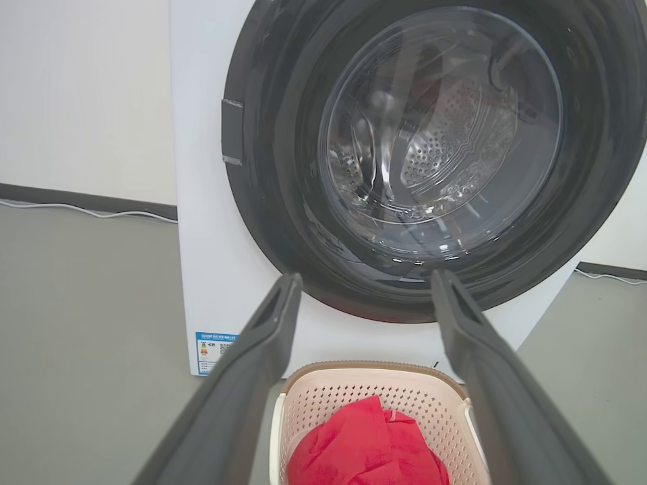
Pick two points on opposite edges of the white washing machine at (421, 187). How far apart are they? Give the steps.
Real span: about 52.5 cm
Opposite edges: (177, 187), (625, 187)
Span in pixels = 625 - 177 = 448 px
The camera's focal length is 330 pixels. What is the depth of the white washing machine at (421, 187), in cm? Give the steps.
Depth = focal length * real span / span in pixels = 330 * 52.5 / 448 = 38.7 cm
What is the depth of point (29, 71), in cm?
71.1
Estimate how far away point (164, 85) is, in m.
0.758
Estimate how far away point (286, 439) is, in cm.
40.7
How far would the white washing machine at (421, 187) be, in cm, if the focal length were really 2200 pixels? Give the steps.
Depth = focal length * real span / span in pixels = 2200 * 52.5 / 448 = 257.8 cm
